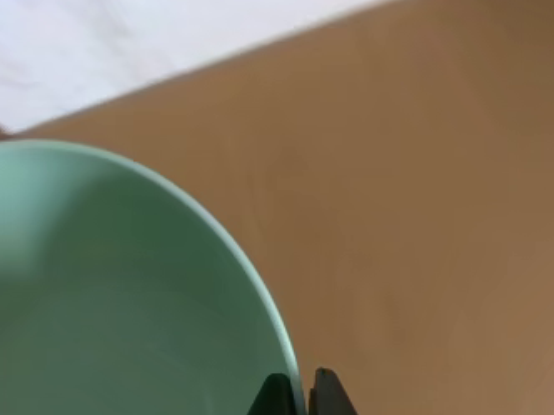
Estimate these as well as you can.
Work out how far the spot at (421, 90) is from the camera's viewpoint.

It's roughly 37.3 centimeters from the lens.

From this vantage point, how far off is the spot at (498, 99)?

Approximately 35.8 centimeters.

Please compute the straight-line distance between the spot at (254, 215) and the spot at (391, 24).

I get 17.1 centimeters.

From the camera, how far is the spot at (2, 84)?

Roughly 37.6 centimeters from the viewpoint.

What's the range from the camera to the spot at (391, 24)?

About 39.3 centimeters.

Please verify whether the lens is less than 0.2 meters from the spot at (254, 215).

No.

